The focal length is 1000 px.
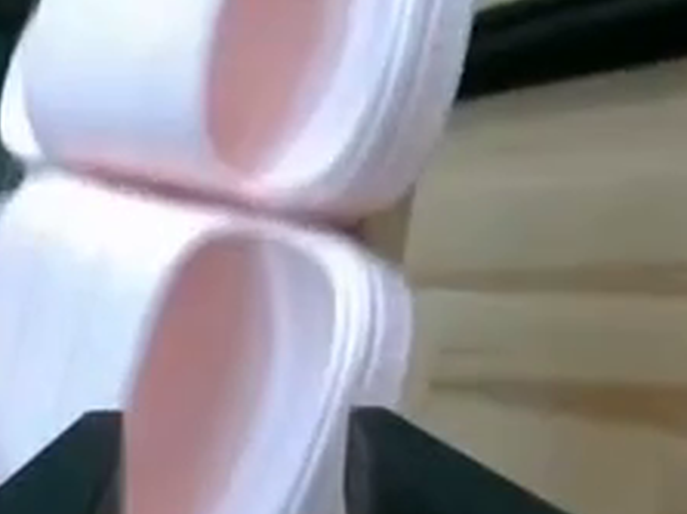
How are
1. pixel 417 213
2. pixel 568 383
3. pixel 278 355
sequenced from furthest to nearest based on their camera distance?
pixel 417 213
pixel 568 383
pixel 278 355

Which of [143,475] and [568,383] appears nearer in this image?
[143,475]

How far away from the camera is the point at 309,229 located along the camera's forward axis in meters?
0.233

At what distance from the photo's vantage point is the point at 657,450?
345mm

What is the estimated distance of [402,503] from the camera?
90 mm

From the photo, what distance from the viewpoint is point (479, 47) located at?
43.3cm

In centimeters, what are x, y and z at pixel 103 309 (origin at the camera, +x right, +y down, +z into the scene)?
(-5.5, 1.2, 22.2)

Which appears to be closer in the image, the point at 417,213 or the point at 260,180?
the point at 260,180

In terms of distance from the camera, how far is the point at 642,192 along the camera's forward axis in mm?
378

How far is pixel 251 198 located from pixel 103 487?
0.161 m

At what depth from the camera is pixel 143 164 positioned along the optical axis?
250mm

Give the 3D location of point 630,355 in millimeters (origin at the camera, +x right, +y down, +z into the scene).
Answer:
(94, 34, 363)

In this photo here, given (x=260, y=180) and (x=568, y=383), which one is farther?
(x=568, y=383)

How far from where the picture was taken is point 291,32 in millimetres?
242

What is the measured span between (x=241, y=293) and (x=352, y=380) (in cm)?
4.7

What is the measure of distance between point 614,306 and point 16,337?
0.219 metres

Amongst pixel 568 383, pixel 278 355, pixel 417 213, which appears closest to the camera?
pixel 278 355

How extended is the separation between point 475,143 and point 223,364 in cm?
25.2

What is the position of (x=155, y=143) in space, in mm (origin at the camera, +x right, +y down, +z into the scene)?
(-47, -28, 244)

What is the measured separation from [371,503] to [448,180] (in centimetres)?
36.7

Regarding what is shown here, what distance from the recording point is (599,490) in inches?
14.09

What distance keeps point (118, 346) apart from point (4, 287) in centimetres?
5.1

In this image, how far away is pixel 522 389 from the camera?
395 millimetres
